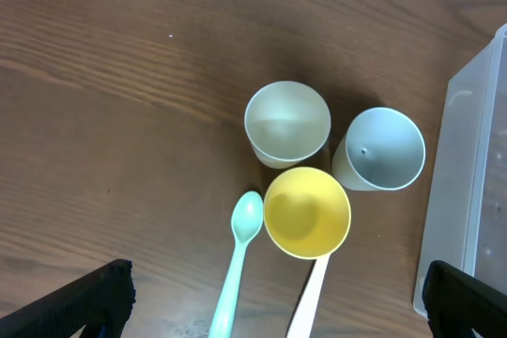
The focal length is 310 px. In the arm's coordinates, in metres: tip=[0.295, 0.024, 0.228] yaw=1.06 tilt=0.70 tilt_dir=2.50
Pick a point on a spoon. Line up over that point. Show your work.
Spoon: at (248, 214)
Spot straight below the gripper: (248, 251)
Gap right in the image ≈ -0.001 m
Gap up in the image ≈ 0.039 m
Image right, in the arm's axes = (cos(yaw), sin(yaw)) = (cos(1.06), sin(1.06)) = (0.489, 0.872)
Image up, in the arm's axes = (-sin(yaw), cos(yaw)) = (-0.872, 0.489)
Move = gap right × image right + gap up × image up = -0.001 × (0.489, 0.872) + 0.039 × (-0.872, 0.489) = (-0.034, 0.018) m
Target = tip + move = (0.295, 0.024) + (-0.034, 0.018) = (0.261, 0.042) m
Length of the move = √((-0.034)² + 0.018²) = 0.038 m
Lined up before moving (within 0.02 m)? 0.038 ≥ 0.02, so no
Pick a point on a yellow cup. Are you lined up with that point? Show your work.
Yellow cup: at (306, 202)
Spot straight below the gripper: (248, 251)
Gap right in the image ≈ 0.063 m
Gap up in the image ≈ 0.054 m
Image right, in the arm's axes = (cos(yaw), sin(yaw)) = (cos(1.06), sin(1.06)) = (0.489, 0.872)
Image up, in the arm's axes = (-sin(yaw), cos(yaw)) = (-0.872, 0.489)
Move = gap right × image right + gap up × image up = 0.063 × (0.489, 0.872) + 0.054 × (-0.872, 0.489) = (-0.016, 0.081) m
Target = tip + move = (0.295, 0.024) + (-0.016, 0.081) = (0.279, 0.105) m
Length of the move = √((-0.016)² + 0.081²) = 0.083 m
Lined up (within 0.02 m)? 0.083 ≥ 0.02, so no
